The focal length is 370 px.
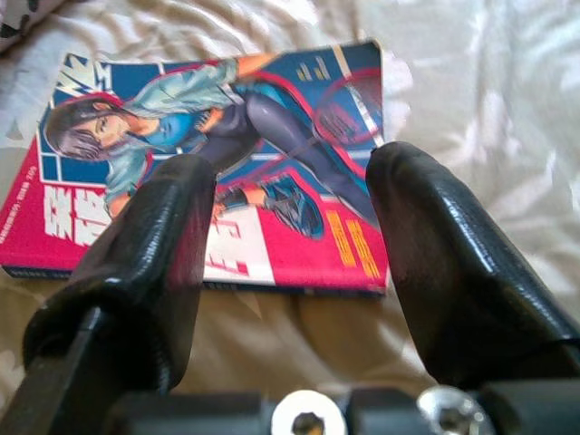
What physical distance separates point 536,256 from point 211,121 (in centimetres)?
18.6

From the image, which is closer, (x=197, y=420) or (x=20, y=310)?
(x=197, y=420)

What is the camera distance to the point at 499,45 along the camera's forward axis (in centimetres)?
23.8

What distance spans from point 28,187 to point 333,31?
0.222 metres

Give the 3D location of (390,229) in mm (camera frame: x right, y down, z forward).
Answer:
(26, 4, 91)

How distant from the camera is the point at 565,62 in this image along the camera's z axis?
0.228 meters

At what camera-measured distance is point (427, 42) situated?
0.806 feet

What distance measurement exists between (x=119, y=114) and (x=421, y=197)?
0.212 m

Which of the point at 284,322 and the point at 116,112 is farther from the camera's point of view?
the point at 116,112

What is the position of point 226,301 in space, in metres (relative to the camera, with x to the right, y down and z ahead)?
(-0.029, 0.042, 0.174)

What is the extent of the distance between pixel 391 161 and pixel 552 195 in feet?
0.495

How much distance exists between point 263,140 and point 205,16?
0.481 feet

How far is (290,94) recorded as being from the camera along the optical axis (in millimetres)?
215

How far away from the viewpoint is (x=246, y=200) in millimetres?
187

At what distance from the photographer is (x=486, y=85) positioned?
22.2 cm

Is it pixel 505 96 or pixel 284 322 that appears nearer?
pixel 284 322

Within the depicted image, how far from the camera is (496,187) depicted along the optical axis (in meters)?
0.190

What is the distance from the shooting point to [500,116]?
0.692 ft

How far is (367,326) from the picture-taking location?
0.167 m

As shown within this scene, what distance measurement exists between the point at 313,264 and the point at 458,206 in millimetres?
108

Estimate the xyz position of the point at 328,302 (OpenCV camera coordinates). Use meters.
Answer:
(0.020, 0.041, 0.170)

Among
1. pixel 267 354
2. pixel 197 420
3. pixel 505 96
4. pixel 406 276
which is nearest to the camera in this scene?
pixel 197 420

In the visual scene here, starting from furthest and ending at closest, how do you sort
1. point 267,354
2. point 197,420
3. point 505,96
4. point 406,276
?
point 505,96 > point 267,354 > point 406,276 > point 197,420
